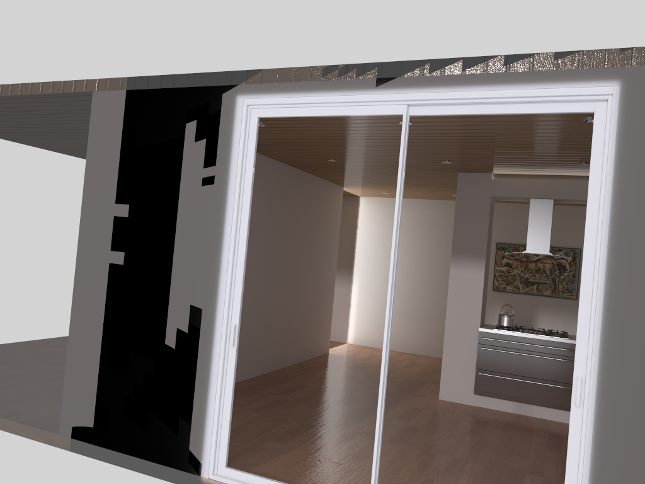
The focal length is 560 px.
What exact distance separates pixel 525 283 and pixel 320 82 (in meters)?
6.57

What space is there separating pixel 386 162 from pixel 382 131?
1583 mm

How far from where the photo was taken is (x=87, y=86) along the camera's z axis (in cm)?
444

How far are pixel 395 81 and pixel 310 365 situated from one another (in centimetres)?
528

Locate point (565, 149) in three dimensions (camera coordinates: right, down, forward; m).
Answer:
(2.14, -0.82, 4.93)

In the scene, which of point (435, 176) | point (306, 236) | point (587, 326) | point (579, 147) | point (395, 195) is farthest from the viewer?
point (395, 195)

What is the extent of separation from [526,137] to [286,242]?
364 cm

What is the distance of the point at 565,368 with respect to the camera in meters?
6.01

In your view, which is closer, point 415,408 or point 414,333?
point 415,408

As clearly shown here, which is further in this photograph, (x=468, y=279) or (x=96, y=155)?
(x=468, y=279)

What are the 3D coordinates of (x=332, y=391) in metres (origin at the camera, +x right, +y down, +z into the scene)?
(0.11, 1.74, 6.54)

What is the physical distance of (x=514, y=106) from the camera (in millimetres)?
3177

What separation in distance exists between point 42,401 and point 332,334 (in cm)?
588

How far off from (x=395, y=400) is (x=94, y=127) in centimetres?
426

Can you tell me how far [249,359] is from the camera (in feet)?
22.1

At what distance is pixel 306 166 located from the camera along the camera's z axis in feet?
23.9

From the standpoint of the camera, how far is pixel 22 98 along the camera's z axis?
487cm

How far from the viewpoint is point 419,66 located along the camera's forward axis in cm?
335

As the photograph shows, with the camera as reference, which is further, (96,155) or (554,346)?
(554,346)

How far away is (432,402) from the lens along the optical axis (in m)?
6.43

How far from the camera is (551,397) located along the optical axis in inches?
238

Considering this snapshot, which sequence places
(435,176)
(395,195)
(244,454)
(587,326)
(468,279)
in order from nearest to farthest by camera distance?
1. (587,326)
2. (244,454)
3. (468,279)
4. (435,176)
5. (395,195)

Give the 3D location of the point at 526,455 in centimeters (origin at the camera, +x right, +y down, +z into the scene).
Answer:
(177, 186, 485)
